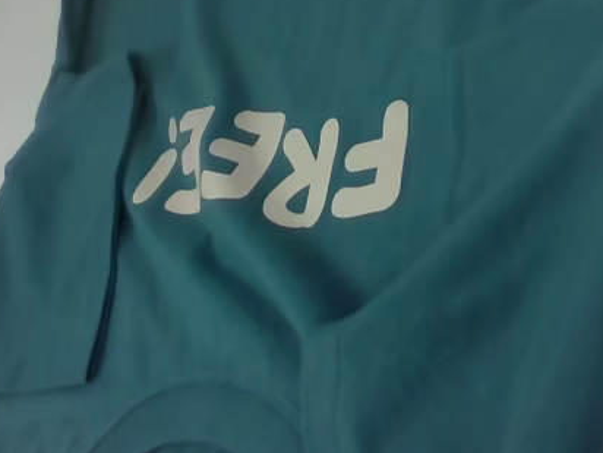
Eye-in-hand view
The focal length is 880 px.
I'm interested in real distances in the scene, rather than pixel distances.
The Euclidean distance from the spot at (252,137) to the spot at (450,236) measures 13.9 centimetres.
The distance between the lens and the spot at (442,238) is 30.3 centimetres.
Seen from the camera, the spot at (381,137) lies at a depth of 34.9 centimetres.
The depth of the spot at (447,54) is 33.9 centimetres.
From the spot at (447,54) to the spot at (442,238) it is 7.9 centimetres.
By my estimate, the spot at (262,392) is 34.4 centimetres from the camera.
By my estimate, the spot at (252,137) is 40.9 centimetres from the camera.
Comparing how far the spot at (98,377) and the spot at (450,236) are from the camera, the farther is the spot at (98,377).
